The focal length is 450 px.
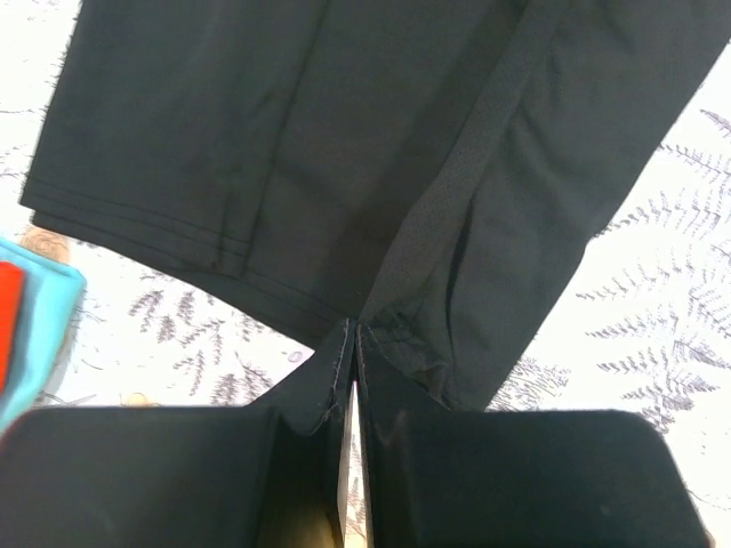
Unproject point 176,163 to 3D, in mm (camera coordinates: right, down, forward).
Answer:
(-84, -53, 208)

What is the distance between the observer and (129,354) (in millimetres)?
226

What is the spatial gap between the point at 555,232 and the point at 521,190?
0.025m

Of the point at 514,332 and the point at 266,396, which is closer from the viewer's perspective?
the point at 266,396

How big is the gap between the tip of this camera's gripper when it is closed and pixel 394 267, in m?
0.047

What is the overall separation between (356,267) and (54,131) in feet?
0.509

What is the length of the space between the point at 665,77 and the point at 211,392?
0.834ft

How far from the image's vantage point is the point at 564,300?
21.1cm

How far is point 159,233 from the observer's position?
0.213 meters

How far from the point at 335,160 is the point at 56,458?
0.610 feet

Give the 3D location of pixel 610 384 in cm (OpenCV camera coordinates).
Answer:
(12.4, 5.2, 21.7)

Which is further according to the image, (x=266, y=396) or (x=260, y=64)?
(x=260, y=64)

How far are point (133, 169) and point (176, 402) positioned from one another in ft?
0.385

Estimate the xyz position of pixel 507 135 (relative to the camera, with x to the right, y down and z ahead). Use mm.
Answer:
(66, -63, 196)

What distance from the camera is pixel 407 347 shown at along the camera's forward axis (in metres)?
0.200

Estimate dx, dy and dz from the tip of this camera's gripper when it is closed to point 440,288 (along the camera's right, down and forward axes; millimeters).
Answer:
(39, -13, 54)

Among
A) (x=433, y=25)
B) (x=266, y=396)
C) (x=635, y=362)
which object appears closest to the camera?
(x=266, y=396)

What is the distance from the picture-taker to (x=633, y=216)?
203 mm

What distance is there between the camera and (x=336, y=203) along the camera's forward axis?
0.681ft

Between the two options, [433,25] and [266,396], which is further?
[433,25]

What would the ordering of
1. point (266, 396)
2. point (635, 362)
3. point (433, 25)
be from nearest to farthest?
point (266, 396) < point (433, 25) < point (635, 362)

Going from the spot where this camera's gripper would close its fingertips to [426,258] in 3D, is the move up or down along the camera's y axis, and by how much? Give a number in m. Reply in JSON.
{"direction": "up", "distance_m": 0.026}

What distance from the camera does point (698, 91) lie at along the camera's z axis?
19.2 cm

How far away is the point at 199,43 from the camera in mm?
198

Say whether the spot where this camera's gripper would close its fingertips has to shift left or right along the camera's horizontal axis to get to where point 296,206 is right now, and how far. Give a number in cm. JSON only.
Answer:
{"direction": "left", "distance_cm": 2.7}

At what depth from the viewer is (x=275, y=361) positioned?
8.78 inches

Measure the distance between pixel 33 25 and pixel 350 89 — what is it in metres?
0.146
